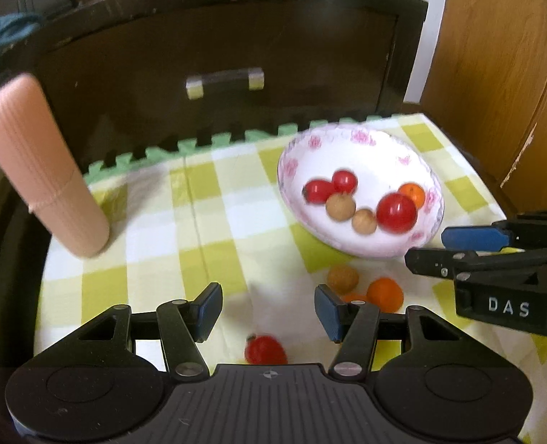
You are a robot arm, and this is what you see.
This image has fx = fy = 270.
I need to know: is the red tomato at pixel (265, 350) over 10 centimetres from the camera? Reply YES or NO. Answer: YES
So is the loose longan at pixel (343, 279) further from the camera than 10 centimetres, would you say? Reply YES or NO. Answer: YES
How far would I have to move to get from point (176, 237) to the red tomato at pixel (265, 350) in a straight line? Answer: approx. 14.5 centimetres
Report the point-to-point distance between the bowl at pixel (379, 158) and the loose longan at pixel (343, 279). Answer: approx. 17.6 centimetres
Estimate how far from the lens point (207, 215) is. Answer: approx. 27.7 centimetres
